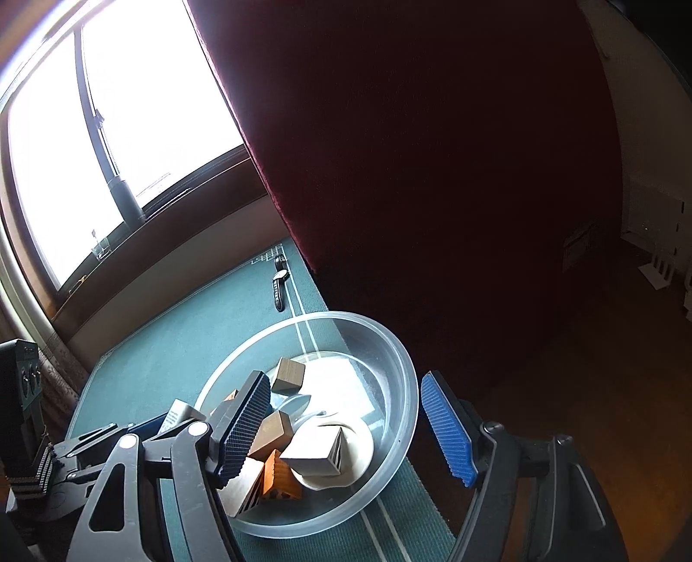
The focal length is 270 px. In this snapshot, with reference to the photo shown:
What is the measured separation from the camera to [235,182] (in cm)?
57.4

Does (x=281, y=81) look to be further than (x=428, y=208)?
No

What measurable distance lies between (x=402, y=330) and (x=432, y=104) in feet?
1.54

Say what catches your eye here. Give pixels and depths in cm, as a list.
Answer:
- bowl [402, 368]: 19.1 cm
- adapter [177, 417]: 14.3 cm
- white wedge [318, 454]: 13.9 cm

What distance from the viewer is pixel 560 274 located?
2.175 ft

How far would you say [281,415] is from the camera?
0.21m

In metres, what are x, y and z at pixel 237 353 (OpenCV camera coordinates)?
(-0.128, 0.057, 0.285)

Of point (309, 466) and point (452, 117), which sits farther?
point (452, 117)

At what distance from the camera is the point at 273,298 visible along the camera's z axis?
0.43 m

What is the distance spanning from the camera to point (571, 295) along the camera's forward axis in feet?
2.43

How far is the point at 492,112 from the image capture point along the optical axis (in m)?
0.39

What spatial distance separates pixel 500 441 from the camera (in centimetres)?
6.5

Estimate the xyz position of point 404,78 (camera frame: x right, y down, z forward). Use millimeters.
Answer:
(97, -393, 330)

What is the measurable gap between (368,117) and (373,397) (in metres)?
0.41

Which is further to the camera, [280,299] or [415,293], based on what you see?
[415,293]

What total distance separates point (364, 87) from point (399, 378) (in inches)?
17.07

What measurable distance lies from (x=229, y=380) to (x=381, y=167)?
39.3 cm

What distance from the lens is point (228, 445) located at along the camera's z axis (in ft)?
0.24
